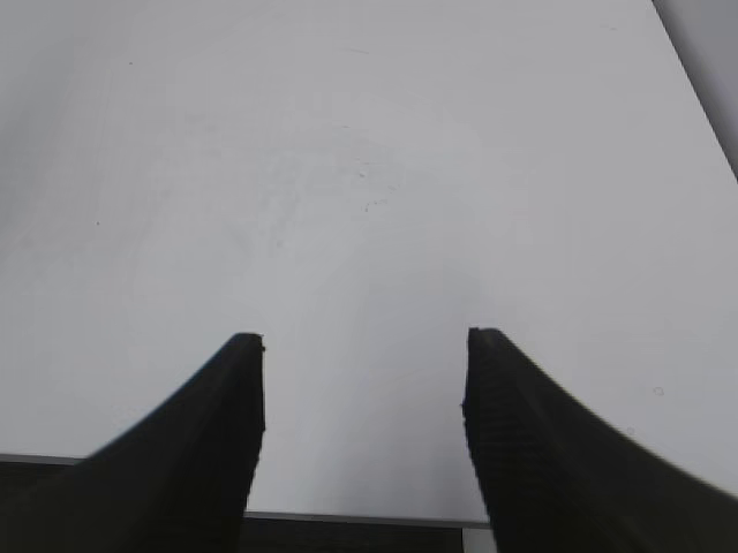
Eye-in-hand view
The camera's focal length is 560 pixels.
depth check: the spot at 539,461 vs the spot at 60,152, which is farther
The spot at 60,152
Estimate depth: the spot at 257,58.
23.4 inches
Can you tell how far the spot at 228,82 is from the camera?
22.5 inches
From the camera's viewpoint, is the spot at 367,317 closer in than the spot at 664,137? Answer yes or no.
Yes
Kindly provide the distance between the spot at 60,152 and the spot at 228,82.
6.7 inches
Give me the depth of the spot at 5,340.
15.6 inches
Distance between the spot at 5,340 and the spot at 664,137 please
22.4 inches
